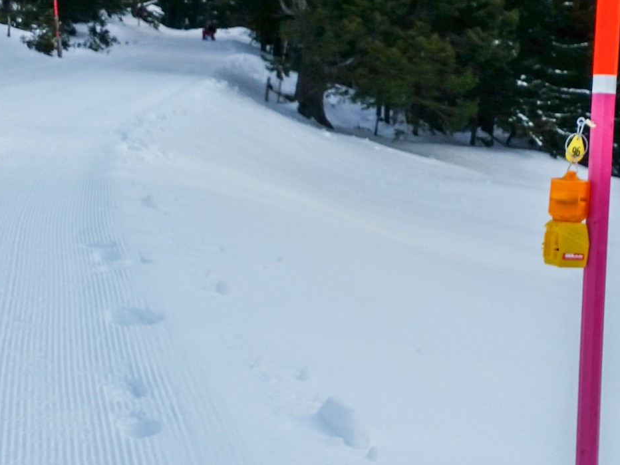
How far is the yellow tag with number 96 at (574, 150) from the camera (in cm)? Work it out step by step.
Edge pixels: (575, 133), (575, 163)
True size ≈ 9.7 cm
Size in the image = 163 − 133 = 30 px
Focal length ≈ 980 px
Distance from the camera = focal length × true size ÷ size in the image = 980 × 9.7 ÷ 30 = 316.9 cm
